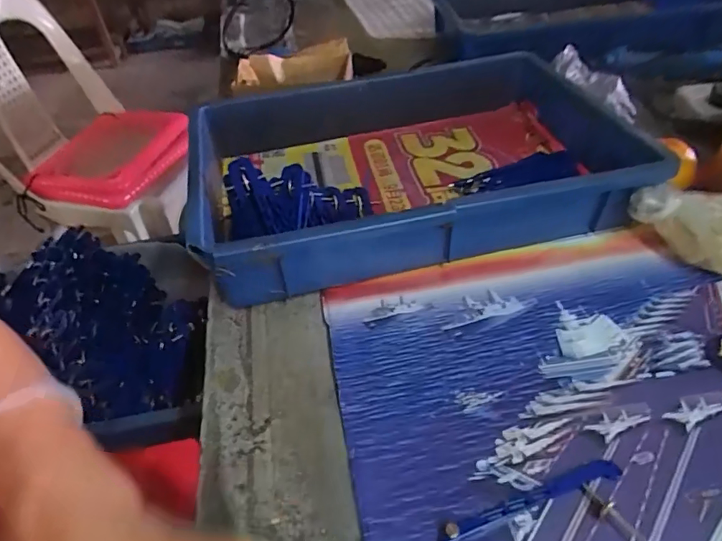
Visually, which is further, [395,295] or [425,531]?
[395,295]

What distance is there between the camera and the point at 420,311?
1.359 ft

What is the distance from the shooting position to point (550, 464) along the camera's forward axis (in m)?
0.316

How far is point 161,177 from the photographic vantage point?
121.7cm

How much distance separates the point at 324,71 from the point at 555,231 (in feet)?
1.328

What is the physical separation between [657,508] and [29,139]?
4.627 feet

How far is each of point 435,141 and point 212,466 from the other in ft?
1.499

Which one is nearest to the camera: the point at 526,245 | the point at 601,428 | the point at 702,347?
the point at 601,428

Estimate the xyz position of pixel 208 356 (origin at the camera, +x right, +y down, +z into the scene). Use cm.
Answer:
(-12.5, 7.0, 39.7)

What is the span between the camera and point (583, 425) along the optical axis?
0.334 metres

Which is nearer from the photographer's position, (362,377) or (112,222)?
(362,377)

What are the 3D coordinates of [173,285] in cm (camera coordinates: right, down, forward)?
(-26.4, 2.1, 68.3)

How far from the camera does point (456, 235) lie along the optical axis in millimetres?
416

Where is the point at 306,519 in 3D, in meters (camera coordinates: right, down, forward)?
(-0.033, 0.153, 0.299)

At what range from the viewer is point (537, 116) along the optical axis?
0.593 meters

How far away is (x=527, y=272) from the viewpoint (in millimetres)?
441

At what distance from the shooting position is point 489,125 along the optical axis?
65.2 cm

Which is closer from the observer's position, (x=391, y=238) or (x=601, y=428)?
(x=601, y=428)

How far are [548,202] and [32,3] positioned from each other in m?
1.323

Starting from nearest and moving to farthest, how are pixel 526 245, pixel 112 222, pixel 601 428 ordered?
pixel 601 428, pixel 526 245, pixel 112 222

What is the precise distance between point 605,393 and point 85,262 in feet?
1.875

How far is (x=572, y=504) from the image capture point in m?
0.295

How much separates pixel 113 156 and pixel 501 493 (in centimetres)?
130.4
